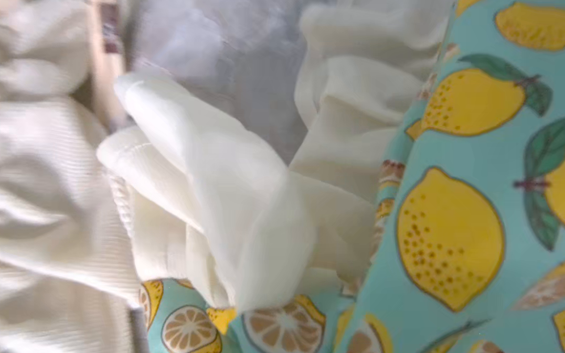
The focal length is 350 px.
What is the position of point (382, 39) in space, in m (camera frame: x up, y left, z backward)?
(0.063, -0.049, -0.178)

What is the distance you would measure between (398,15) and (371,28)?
0.048 feet

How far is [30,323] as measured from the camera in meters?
0.159

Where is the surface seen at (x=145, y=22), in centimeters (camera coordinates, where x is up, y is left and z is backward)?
(9.0, 8.6, -22.2)

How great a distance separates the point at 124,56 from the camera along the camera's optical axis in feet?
0.720

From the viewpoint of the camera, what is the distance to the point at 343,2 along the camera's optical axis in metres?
0.199

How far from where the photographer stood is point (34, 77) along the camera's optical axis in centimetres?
18.0

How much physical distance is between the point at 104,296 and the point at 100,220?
3.7 cm

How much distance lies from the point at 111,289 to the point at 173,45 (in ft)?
0.447

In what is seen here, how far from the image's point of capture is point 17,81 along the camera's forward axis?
0.177m

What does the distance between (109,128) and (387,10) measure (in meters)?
0.162

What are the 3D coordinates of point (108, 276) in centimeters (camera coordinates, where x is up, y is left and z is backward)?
(-4.8, 8.8, -17.5)

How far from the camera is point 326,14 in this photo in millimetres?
188

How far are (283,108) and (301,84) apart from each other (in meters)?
0.017

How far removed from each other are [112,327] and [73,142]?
0.301 ft

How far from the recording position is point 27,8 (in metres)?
0.187

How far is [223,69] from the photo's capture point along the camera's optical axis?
210 millimetres

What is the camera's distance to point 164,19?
8.69 inches
